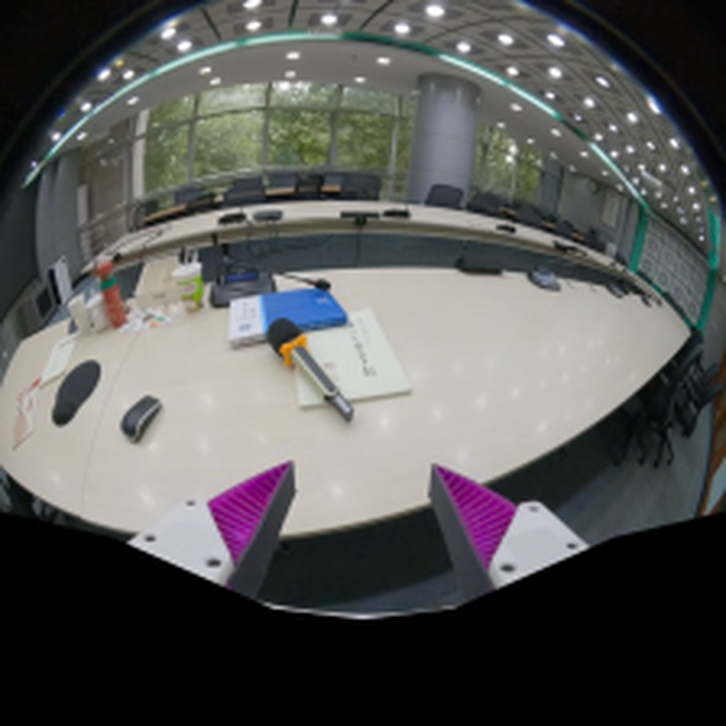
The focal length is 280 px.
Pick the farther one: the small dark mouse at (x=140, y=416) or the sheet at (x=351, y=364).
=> sheet
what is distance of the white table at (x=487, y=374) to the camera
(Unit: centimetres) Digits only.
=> 60.9
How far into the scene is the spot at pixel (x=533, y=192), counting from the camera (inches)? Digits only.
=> 213.3
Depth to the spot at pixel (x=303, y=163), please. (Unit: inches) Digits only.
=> 166.6
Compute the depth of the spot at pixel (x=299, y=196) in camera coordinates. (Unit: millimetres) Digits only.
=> 2571
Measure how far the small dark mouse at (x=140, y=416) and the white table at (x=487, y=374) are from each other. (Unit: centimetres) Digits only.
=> 73.3
